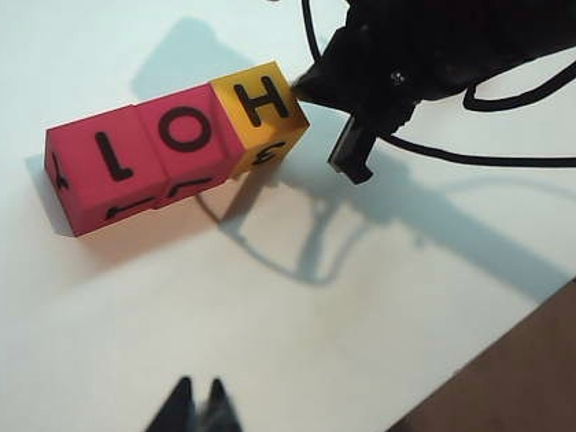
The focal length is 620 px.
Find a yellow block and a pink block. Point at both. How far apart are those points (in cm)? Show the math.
Yellow block: pixel (255, 96), depth: about 36.4 cm
Pink block: pixel (195, 139), depth: about 34.1 cm
Difference in the image plane: about 4.2 cm
Depth difference = 36.4 - 34.1 = 2.3 cm
Distance = sqrt(difference in the image plane^2 + depth difference^2) = sqrt(4.2^2 + 2.3^2) = 4.8 cm
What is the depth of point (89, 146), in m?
0.319
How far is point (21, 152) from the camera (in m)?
0.377
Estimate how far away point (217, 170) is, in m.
0.359
